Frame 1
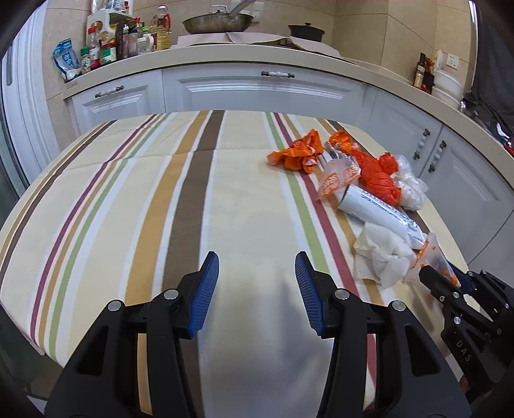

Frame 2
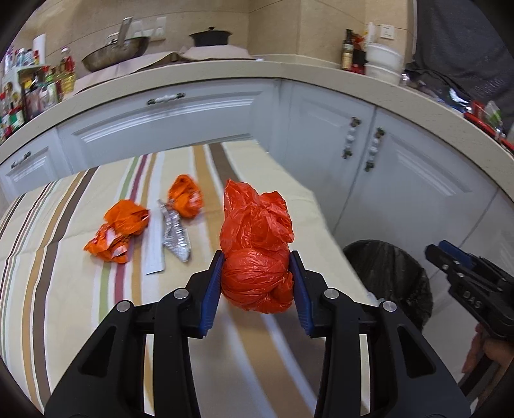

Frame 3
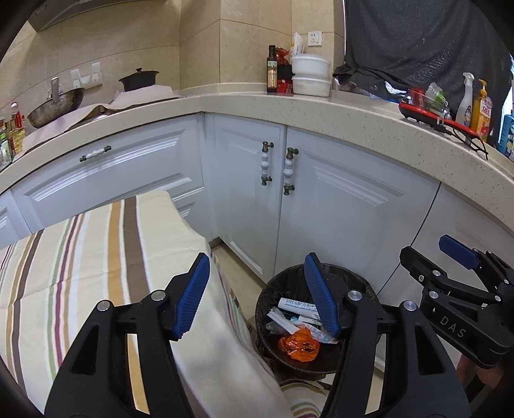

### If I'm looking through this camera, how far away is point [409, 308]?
about 60 mm

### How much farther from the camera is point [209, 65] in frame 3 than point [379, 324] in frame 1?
640 mm

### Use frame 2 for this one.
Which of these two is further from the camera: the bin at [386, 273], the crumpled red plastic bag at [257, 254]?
the bin

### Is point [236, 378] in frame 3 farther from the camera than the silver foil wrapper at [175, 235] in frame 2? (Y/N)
N

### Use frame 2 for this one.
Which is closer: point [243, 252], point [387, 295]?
point [243, 252]

